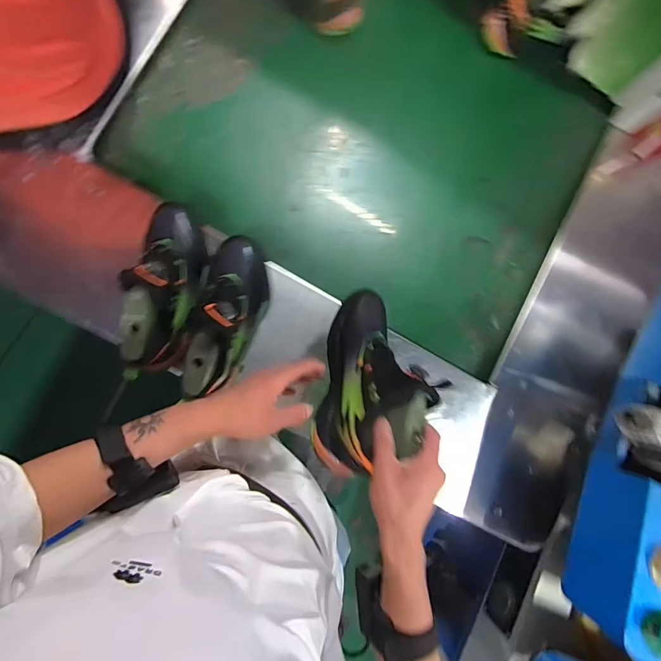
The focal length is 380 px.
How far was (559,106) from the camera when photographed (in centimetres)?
76.1

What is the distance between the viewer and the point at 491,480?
0.74 meters

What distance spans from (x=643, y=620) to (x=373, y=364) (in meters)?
0.47

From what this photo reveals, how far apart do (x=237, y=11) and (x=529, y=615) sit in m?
1.23

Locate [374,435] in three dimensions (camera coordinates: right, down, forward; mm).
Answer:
(50, 120, 436)

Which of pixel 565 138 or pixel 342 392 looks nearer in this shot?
pixel 342 392

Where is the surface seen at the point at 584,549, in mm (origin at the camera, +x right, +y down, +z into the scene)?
(375, 323, 555)

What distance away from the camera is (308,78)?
2.396 feet

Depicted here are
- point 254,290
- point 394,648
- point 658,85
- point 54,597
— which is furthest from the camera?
point 658,85

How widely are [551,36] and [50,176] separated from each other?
881 millimetres

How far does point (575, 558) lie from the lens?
56.4cm

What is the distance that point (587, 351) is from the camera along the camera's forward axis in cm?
74.6

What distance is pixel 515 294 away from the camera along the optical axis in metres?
0.73

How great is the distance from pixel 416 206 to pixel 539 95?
324 mm

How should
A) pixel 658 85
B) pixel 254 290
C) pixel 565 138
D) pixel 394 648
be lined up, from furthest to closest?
pixel 565 138, pixel 658 85, pixel 254 290, pixel 394 648

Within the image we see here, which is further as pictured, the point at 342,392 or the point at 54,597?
the point at 342,392

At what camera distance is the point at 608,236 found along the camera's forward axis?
0.84 meters

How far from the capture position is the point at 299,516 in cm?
47.6

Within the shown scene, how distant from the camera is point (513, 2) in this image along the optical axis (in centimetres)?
66.9

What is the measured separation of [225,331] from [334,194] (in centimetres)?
36.2

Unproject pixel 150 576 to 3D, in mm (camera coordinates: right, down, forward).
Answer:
(-107, 146, 226)

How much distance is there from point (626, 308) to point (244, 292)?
710 mm

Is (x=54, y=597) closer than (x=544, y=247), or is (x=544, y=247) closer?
(x=54, y=597)
